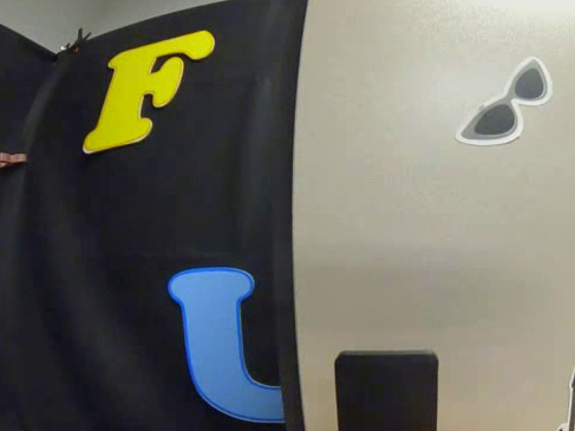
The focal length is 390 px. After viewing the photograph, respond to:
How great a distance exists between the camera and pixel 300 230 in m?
0.15

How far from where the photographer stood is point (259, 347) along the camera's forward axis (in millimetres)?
580

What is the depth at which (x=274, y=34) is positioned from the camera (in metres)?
0.74

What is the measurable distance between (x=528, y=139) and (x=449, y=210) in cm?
5.2

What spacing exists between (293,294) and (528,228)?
10.0 cm

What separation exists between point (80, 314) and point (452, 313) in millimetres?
759

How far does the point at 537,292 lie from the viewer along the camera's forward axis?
12.1 centimetres

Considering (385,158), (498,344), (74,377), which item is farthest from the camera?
(74,377)

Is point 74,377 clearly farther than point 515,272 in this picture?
Yes

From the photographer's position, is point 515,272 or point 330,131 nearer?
point 515,272

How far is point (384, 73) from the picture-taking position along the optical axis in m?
0.16

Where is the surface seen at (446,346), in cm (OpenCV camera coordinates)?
(6.0, 5.6, 12.6)

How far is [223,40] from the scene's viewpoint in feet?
2.52

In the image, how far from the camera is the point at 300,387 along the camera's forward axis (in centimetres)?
13.8

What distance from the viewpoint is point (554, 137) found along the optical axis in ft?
0.43

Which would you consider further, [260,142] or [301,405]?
[260,142]

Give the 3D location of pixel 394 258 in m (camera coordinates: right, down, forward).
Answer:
(0.041, 0.018, 0.139)

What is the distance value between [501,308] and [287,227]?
0.09 metres

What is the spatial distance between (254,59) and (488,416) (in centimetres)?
78.3

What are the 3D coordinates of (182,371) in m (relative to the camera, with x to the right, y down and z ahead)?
(-0.210, 0.310, 0.632)

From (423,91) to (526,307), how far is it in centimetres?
11.4

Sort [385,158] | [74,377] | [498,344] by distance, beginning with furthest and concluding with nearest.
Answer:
[74,377] → [385,158] → [498,344]

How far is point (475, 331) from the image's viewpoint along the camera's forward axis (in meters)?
0.12
